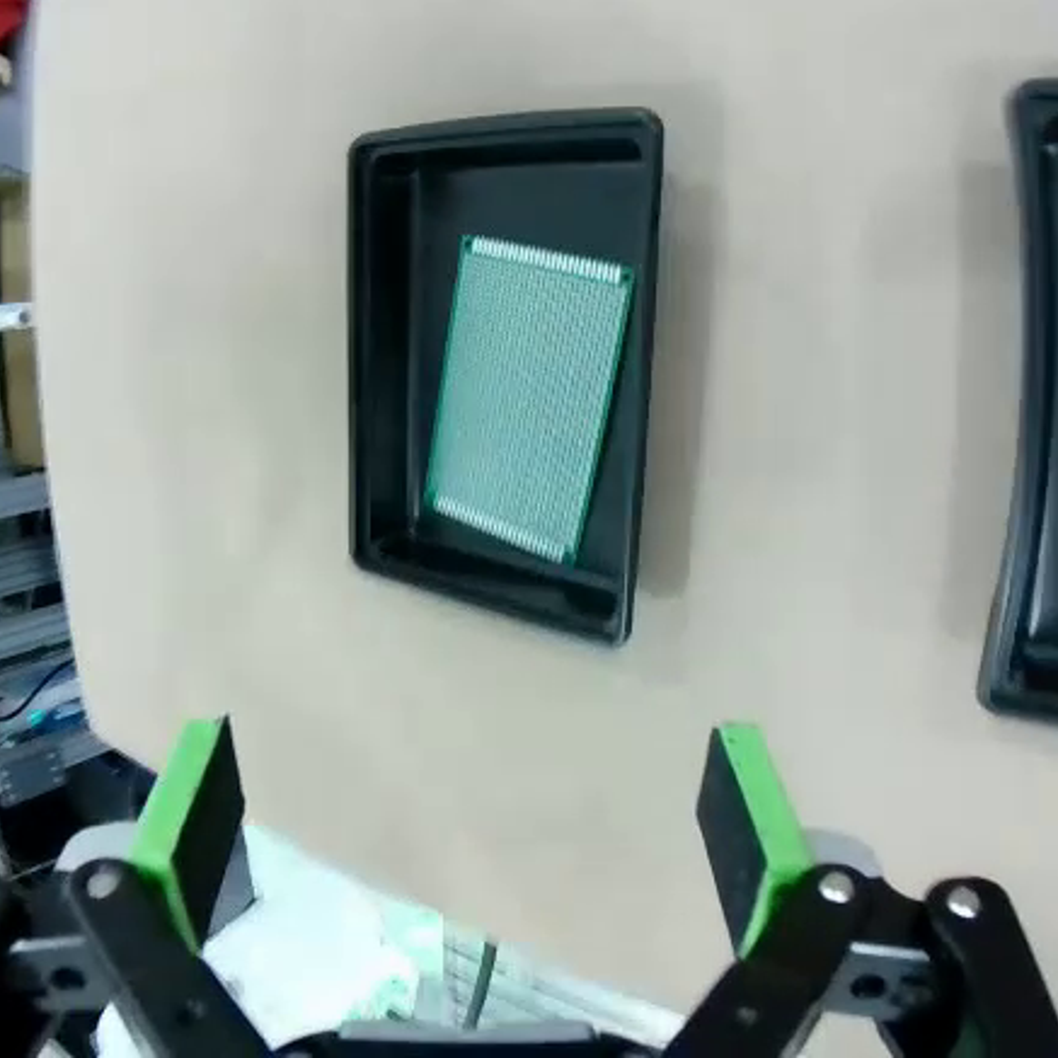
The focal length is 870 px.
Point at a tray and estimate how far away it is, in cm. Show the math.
Location: (567, 180)
Edge pixels: (487, 606), (507, 117)
Apparent span = √((507 - 487)² + (606 - 117)²) = 489 px
True span ≈ 18.6 cm
Depth = focal length · true span / apparent span = 870 · 18.6 / 489 = 33.1 cm
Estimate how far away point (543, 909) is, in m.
0.39
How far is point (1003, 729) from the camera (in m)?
0.25
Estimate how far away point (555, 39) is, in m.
0.30
